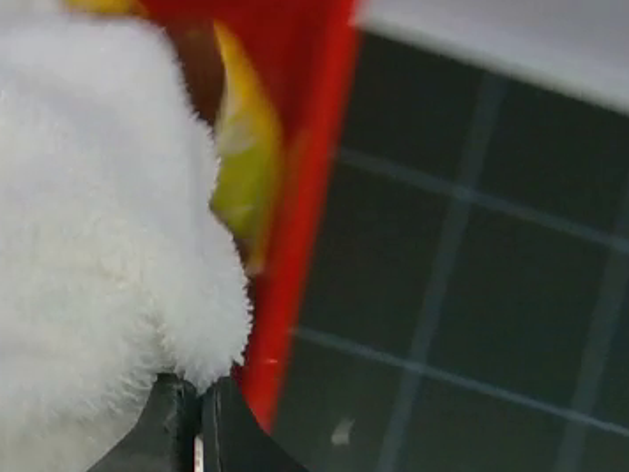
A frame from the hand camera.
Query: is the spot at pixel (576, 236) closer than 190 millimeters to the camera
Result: Nope
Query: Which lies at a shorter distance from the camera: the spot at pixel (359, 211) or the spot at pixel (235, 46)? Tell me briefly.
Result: Should be the spot at pixel (235, 46).
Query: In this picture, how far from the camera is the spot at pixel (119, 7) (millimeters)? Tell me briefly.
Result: 338 millimeters.
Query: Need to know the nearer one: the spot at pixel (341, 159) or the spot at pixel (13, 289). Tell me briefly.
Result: The spot at pixel (13, 289) is in front.
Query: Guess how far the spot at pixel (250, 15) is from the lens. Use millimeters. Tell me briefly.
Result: I'd estimate 400 millimeters.
